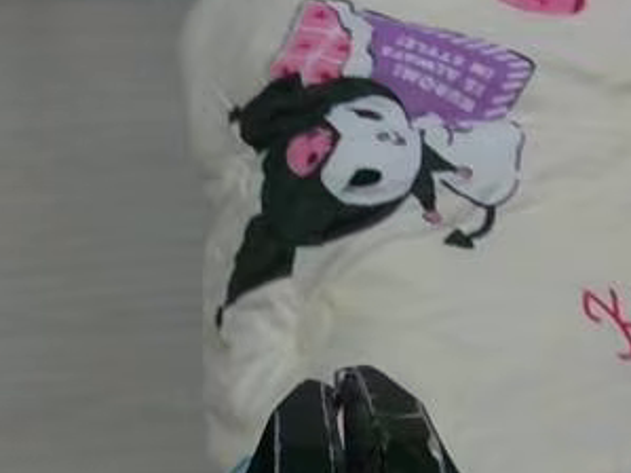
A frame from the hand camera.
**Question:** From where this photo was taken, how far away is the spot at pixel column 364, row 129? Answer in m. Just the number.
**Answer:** 0.580

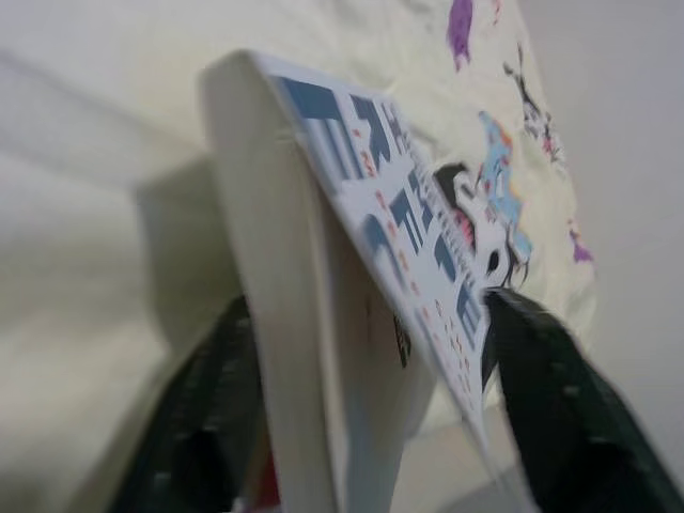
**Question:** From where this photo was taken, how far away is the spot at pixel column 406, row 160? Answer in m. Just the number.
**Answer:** 0.177

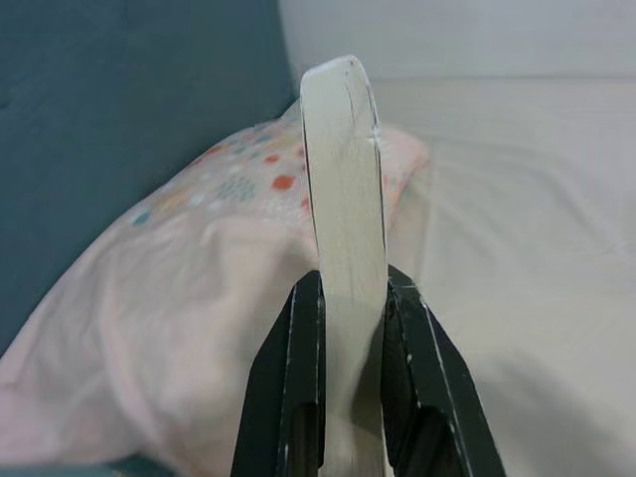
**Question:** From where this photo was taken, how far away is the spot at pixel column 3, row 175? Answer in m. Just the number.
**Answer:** 0.419

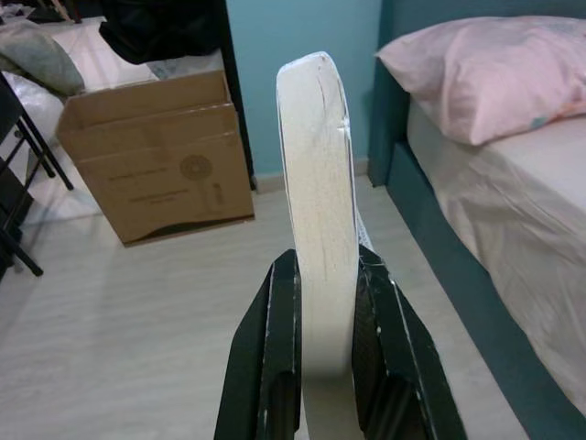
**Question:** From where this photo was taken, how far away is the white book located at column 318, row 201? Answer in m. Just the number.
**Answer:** 0.082

